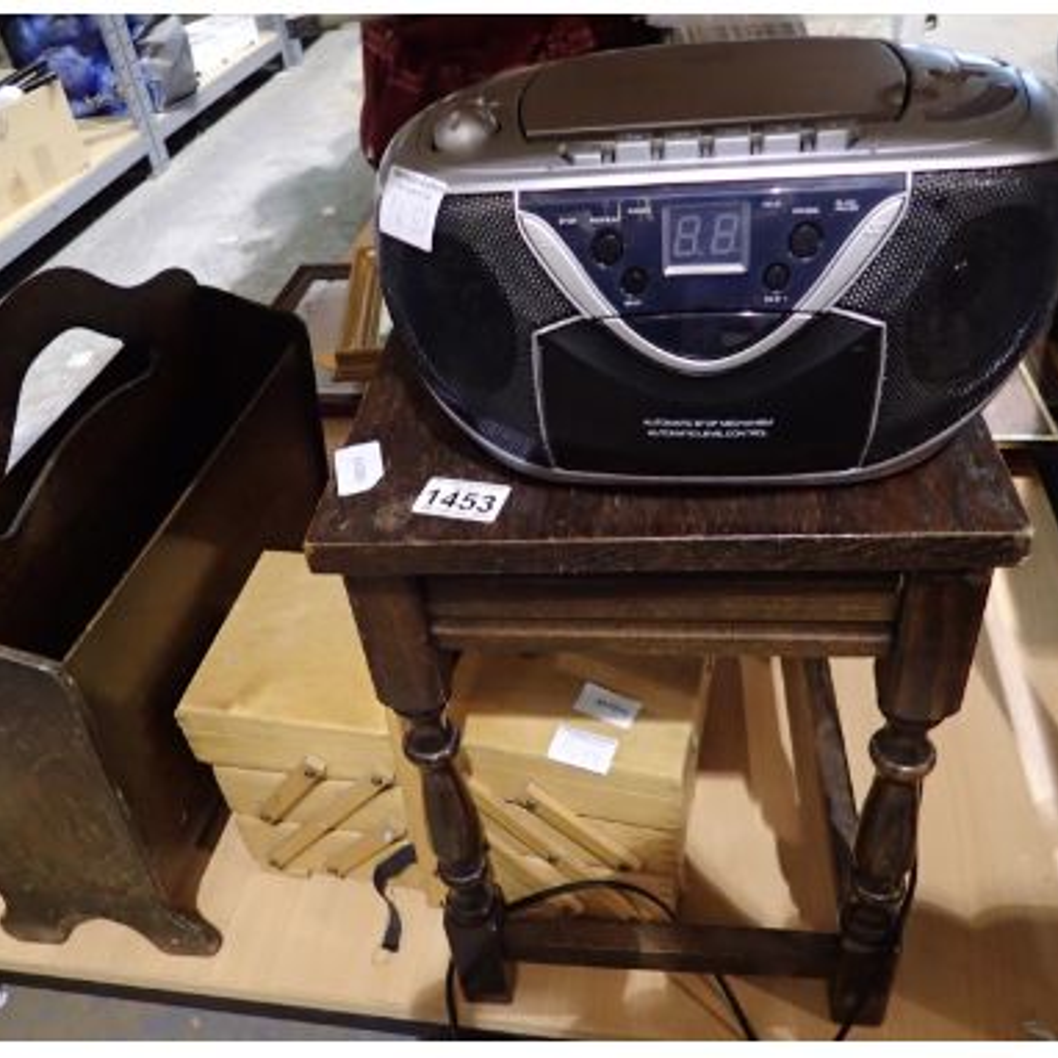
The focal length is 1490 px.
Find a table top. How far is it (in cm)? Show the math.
Pixel: (655, 516)
Endpoints: (322, 499), (1026, 527)
Apparent span = sqrt((1026 - 322)^2 + (527 - 499)^2) = 705 px
Real span: about 39.2 cm
Depth = focal length * real span / apparent span = 1490 * 39.2 / 705 = 82.8 cm
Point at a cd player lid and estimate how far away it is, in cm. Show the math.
Pixel: (715, 87)
Endpoints: (522, 98), (904, 76)
Apparent span = sqrt((904 - 522)^2 + (98 - 76)^2) = 383 px
Real span: about 20.8 cm
Depth = focal length * real span / apparent span = 1490 * 20.8 / 383 = 80.9 cm
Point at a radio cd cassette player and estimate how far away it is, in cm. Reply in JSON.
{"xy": [727, 256], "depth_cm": 76.0}
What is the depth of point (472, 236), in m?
0.790
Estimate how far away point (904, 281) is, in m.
0.759
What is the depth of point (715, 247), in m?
0.759
